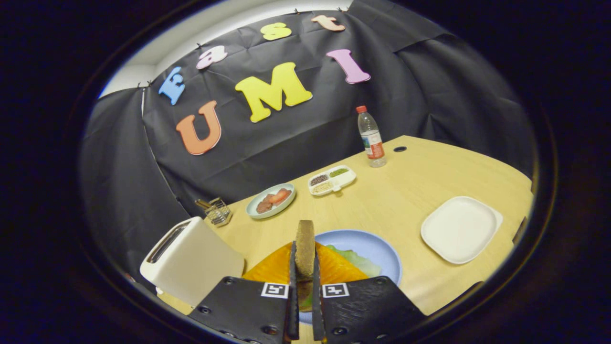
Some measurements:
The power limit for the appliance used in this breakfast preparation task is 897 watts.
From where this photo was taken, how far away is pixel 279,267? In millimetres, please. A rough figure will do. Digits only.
90
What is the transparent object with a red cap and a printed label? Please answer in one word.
Bottle
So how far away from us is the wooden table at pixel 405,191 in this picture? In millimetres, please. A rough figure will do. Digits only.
322
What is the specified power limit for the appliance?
The specified power limit for the appliance is 897 watts.
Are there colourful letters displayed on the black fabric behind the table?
Yes, there are.
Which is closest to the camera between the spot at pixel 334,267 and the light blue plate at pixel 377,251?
spot at pixel 334,267
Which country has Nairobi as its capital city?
Kenya
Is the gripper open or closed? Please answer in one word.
Closed
